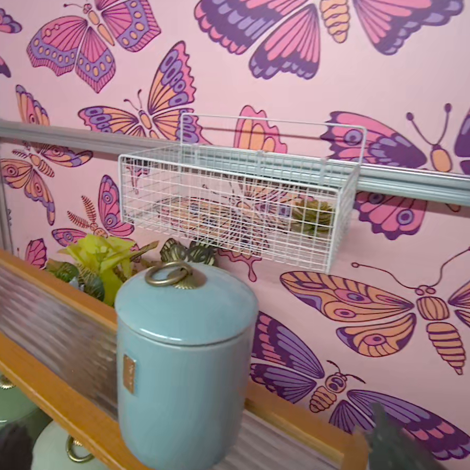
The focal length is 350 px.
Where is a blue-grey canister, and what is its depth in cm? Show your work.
Pixel: (186, 309)
Endpoints: (117, 358), (247, 378)
Span in the image = √((247 − 117)² + (378 − 358)²) = 132 px
Actual span ≈ 7.0 cm
Depth = focal length × actual span / span in the image = 350 × 7.0 / 132 = 18.6 cm
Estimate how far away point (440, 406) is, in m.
0.516
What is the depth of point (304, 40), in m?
0.476
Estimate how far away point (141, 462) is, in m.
0.200
